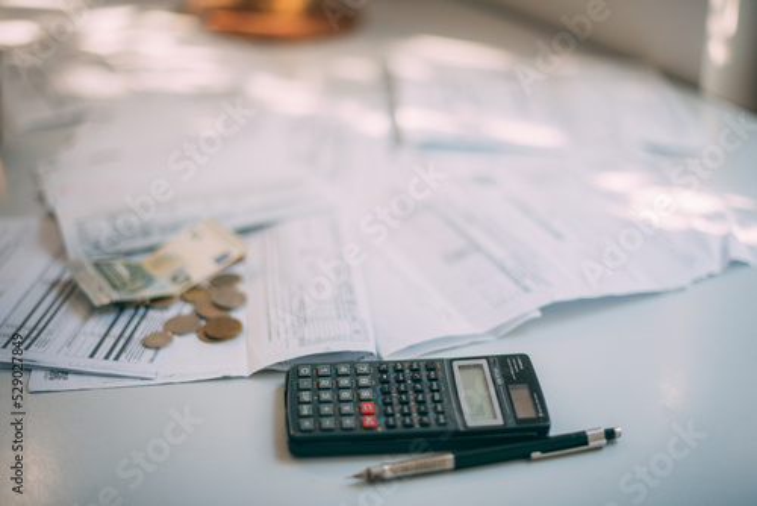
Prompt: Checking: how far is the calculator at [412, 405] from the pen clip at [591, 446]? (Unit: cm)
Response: 9.5 centimetres

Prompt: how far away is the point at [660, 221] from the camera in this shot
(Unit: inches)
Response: 26.0 inches

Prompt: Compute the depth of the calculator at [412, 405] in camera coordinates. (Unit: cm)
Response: 51.4 centimetres

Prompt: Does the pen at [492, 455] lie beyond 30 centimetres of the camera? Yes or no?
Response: Yes

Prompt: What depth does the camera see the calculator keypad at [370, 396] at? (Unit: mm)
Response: 518 millimetres

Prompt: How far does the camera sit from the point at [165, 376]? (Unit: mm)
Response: 542 millimetres

